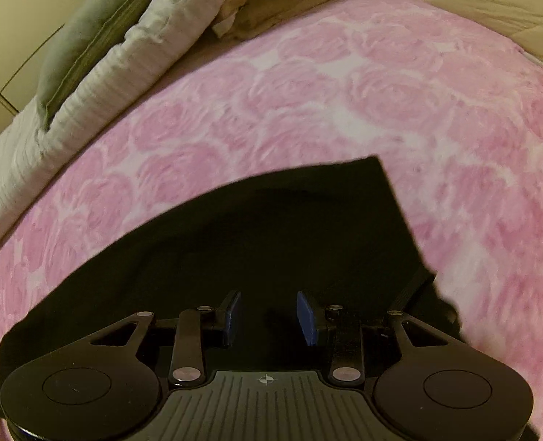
Could you estimate how far the pink rose blanket at 376,99 is from the camera?
a) 9.2 centimetres
b) 46.1 centimetres
c) 26.9 centimetres
d) 15.7 centimetres
c
Looking at this photo, what's the depth of the black garment at 267,233?
a) 23.2 centimetres
b) 10.6 centimetres
a
Camera-to-point 236,139 range?
a) 29.7 centimetres
b) 64.0 centimetres
a
How far does point 97,202 lie from the point of view of this shot?
a) 18.8 centimetres
b) 32.6 centimetres
c) 10.8 centimetres
b
Please tell me the depth of point 480,341 as seen from the camera.
a) 14.1 centimetres
b) 30.4 centimetres
a
So how far away from us is point 211,106 in this picture?
a) 145.6 centimetres
b) 70.3 centimetres
c) 33.9 centimetres
c
